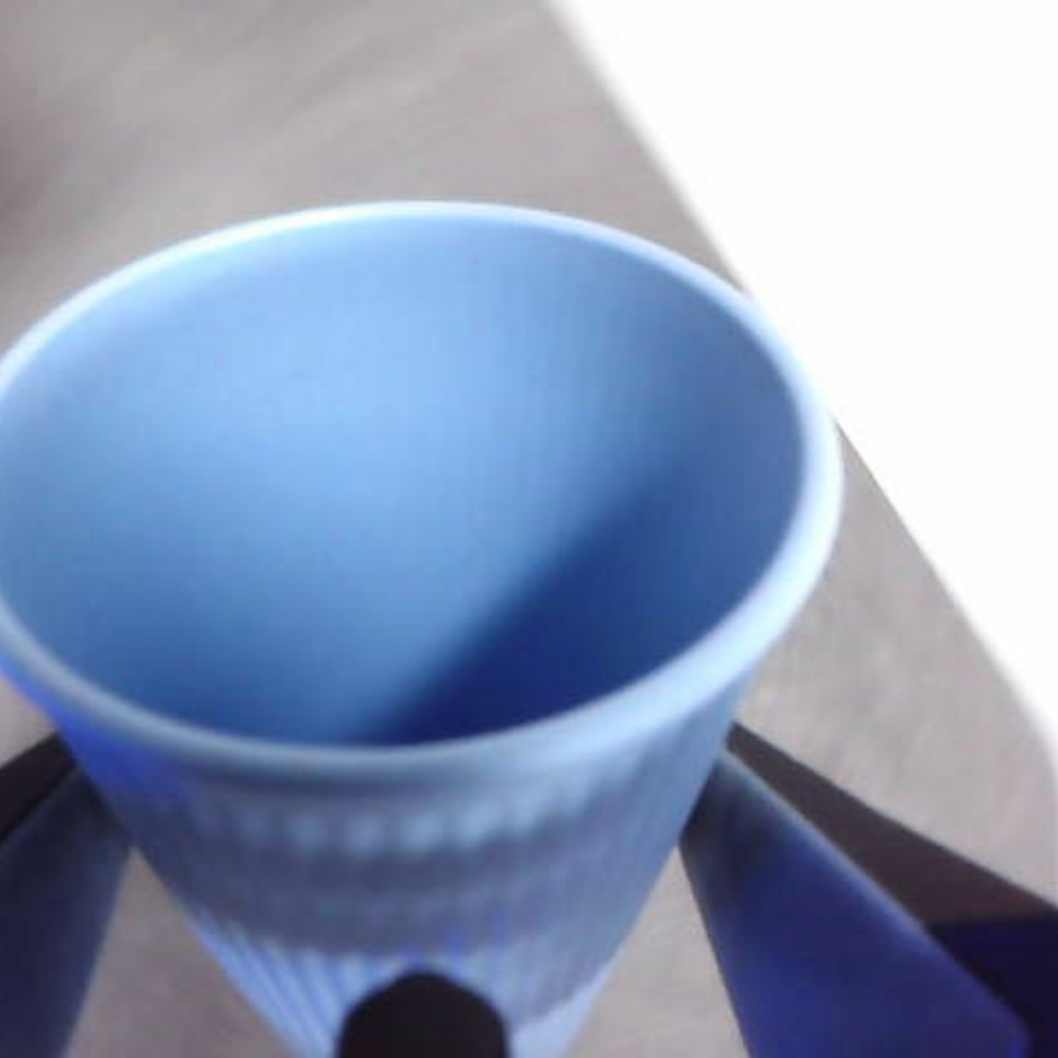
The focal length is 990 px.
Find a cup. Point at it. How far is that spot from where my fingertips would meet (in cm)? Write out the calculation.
Where the fingertips would meet: at (406, 717), depth ~ 13.4 cm
Cup: at (391, 594), depth ~ 13.9 cm
Forward = object depth - fingertip depth = 13.9 - 13.4 = 0.5 cm
Right of the fingertips ~ -0.2 cm
Down from the fingertips ~ -1.6 cm
Total distance = sqrt(forward**2 + right**2 + down**2) = sqrt(0.5**2 + (-0.2)**2 + (-1.6)**2) = 1.7 cm
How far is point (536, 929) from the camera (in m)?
0.082
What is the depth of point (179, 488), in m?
0.114
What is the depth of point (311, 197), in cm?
41.9
